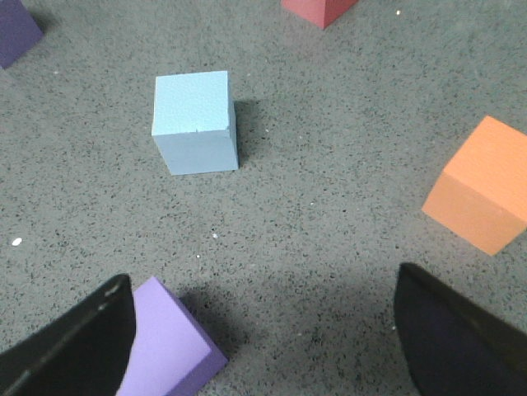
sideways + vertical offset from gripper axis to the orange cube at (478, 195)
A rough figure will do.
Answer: right 14 centimetres / down 3 centimetres
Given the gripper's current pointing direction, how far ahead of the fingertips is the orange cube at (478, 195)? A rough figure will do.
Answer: 15 centimetres
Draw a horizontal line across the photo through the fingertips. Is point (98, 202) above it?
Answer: yes
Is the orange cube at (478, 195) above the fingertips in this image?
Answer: yes
